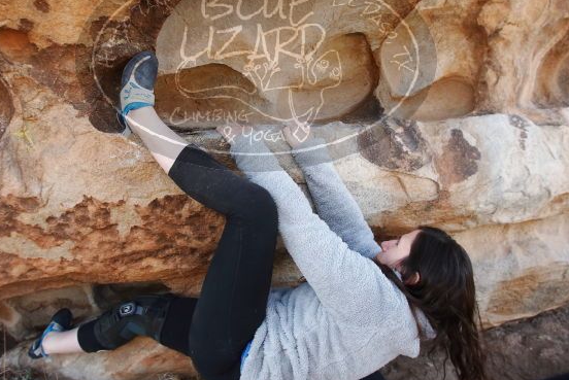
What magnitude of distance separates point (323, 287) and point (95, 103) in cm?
76

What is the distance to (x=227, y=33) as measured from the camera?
1370mm

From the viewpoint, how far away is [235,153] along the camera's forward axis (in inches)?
52.3

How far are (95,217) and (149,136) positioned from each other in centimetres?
28

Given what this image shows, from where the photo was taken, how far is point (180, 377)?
72.1 inches

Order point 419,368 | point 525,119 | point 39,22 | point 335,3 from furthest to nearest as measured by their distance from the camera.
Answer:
point 419,368 > point 525,119 > point 335,3 > point 39,22

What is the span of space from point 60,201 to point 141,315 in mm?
472

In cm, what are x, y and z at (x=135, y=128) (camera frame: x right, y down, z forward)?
(-38, -16, 125)

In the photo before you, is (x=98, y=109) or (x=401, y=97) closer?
(x=98, y=109)

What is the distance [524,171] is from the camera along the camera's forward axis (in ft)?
5.59

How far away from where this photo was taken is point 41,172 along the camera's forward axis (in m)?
1.25

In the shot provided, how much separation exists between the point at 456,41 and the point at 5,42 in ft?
4.42

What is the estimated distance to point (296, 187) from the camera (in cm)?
125

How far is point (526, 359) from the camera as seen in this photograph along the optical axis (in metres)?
2.16

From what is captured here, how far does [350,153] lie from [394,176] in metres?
0.16

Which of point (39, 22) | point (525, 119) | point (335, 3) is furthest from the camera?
point (525, 119)

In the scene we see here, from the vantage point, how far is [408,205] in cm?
159

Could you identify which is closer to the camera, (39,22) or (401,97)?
(39,22)

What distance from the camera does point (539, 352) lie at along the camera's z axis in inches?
86.0

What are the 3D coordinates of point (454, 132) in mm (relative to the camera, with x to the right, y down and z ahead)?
(547, -189, 1626)

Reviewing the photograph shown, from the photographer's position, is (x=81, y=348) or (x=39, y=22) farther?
(x=81, y=348)

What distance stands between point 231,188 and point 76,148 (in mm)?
430

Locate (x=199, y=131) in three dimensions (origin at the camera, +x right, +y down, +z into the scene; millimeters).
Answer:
(-257, -178, 1468)
